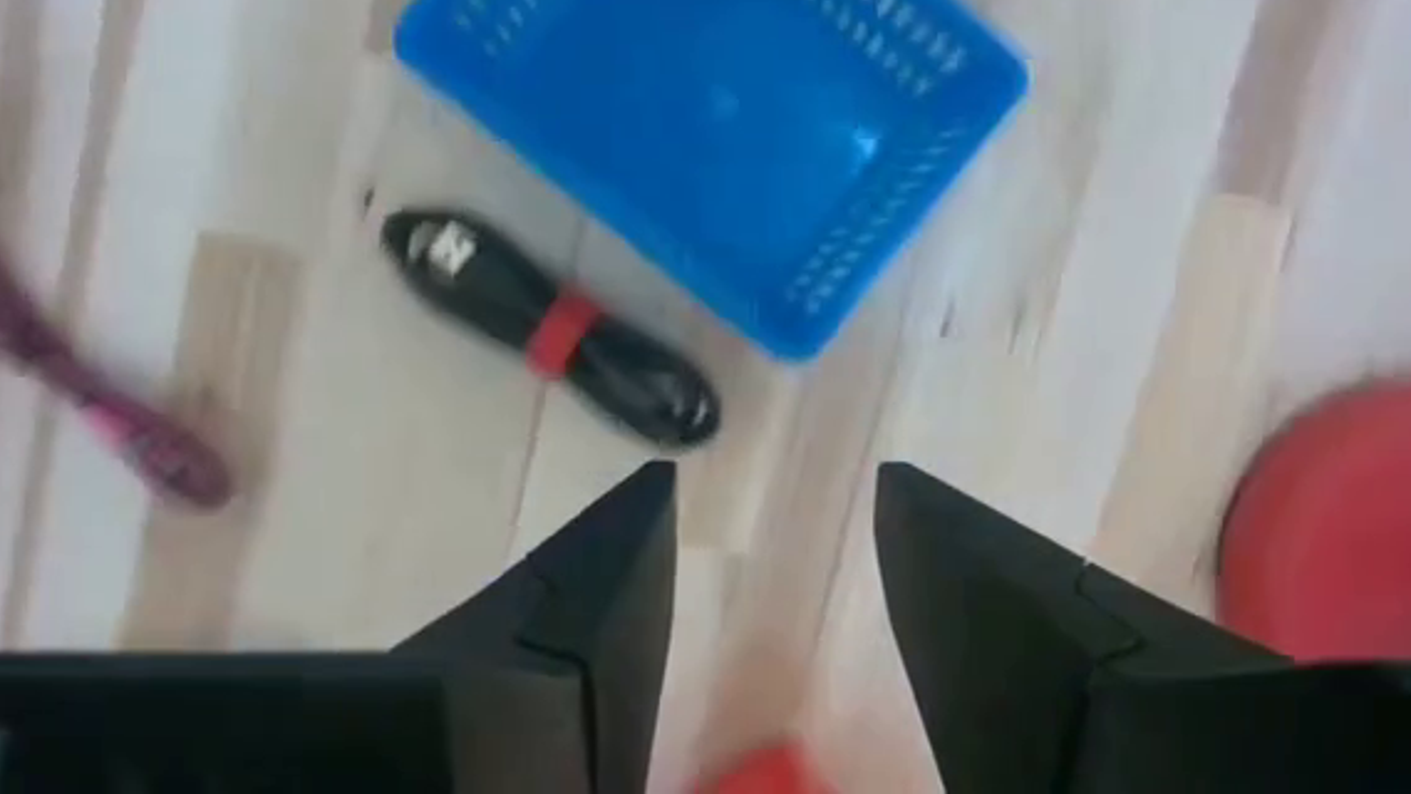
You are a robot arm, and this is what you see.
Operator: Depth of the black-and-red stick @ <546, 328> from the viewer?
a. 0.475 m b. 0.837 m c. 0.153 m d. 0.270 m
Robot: d
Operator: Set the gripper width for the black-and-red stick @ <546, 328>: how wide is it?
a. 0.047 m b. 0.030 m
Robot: b
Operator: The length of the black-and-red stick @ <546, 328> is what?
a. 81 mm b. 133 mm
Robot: b
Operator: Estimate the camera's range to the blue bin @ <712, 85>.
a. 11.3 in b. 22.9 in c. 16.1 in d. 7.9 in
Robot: a
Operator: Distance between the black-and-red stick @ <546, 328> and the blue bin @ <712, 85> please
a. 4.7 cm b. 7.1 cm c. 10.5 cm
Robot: c
